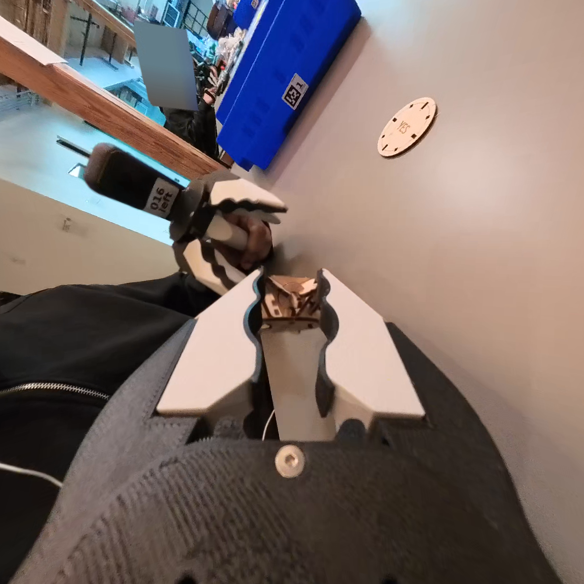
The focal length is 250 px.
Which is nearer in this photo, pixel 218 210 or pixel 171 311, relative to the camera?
pixel 218 210

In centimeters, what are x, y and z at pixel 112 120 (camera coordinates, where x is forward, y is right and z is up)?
(147.3, -108.1, 102.8)

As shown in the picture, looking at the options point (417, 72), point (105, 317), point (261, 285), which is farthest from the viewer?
point (105, 317)

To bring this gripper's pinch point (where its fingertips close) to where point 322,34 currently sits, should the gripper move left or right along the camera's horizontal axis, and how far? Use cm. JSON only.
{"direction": "right", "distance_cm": 4.6}

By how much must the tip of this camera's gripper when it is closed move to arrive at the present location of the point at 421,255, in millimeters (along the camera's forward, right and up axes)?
(20, 91, 11)

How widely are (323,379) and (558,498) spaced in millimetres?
112

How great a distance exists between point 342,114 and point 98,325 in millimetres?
423

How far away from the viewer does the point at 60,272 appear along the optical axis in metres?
3.329

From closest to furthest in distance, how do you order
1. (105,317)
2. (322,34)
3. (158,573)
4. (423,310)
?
(158,573)
(423,310)
(105,317)
(322,34)

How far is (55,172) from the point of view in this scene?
3477 mm

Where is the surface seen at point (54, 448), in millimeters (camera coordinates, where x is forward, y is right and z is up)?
(218, -211, -139)

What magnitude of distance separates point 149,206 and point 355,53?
35.4cm

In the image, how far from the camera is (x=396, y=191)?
0.688 feet

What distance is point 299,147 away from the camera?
0.393 meters

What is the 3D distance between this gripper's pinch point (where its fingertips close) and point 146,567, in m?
0.130

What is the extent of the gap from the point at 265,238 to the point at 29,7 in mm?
6604

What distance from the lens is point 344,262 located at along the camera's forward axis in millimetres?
231

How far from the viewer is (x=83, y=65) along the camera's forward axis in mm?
4557

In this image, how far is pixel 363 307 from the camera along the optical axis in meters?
0.101

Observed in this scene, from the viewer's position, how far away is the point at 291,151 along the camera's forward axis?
1.363 ft

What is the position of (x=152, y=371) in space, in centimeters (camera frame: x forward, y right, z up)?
(7.3, -4.1, -2.4)

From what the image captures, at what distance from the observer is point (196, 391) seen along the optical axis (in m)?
0.068

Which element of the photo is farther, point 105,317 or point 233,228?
point 105,317

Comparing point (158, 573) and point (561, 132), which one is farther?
point (561, 132)

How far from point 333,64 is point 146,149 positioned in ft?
5.542

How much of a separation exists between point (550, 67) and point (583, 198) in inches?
3.72

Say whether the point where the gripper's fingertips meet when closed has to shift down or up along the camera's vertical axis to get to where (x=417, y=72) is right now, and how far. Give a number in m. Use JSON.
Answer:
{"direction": "up", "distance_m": 0.195}
